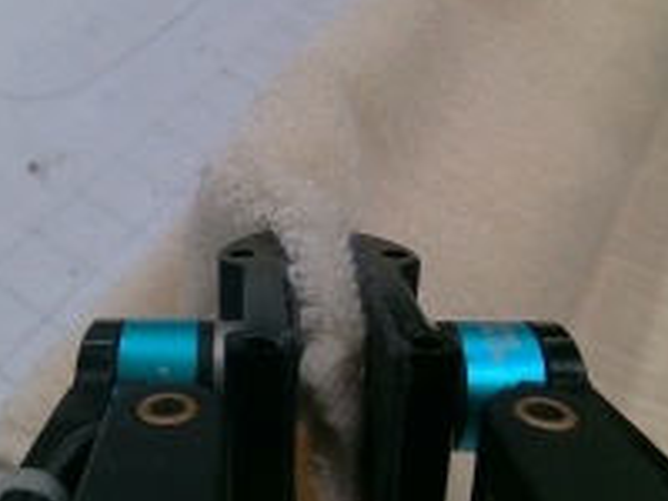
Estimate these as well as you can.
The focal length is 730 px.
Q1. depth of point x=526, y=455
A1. The z-distance from the camera to point x=526, y=455 is 2.7 in.

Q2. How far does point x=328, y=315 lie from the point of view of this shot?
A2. Point x=328, y=315 lies at roughly 3.8 in from the camera.

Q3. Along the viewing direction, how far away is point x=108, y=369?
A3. Point x=108, y=369 lies at roughly 3.2 in from the camera.

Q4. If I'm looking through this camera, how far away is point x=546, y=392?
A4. Measured from the camera, point x=546, y=392 is 3.1 in away.

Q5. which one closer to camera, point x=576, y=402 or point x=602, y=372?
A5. When point x=576, y=402 and point x=602, y=372 are compared by distance to the camera, the closer is point x=576, y=402.

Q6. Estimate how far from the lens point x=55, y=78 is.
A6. The depth of point x=55, y=78 is 9.7 in.

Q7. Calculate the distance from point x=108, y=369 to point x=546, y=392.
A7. Point x=546, y=392 lies at a distance from point x=108, y=369 of about 1.9 in.

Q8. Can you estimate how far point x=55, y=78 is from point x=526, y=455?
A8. Taking depth into account, point x=526, y=455 and point x=55, y=78 are 8.9 in apart.

